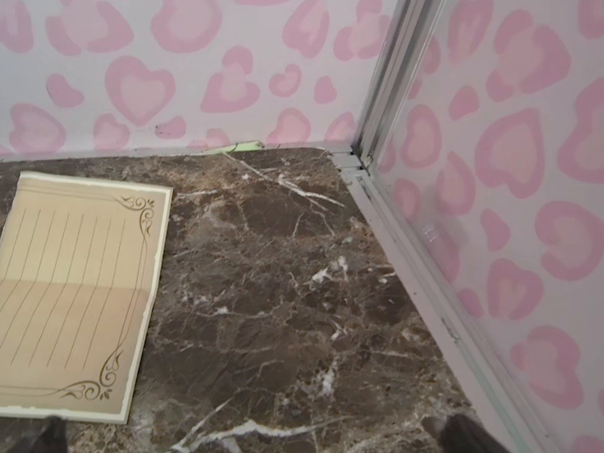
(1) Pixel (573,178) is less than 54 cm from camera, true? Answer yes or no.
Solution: yes
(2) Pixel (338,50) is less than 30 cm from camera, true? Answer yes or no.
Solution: no
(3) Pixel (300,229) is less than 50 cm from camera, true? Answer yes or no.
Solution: yes
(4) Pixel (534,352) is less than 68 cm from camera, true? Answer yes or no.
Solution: yes
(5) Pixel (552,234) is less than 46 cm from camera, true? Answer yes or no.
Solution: yes
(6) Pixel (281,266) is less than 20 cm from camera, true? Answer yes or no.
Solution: no
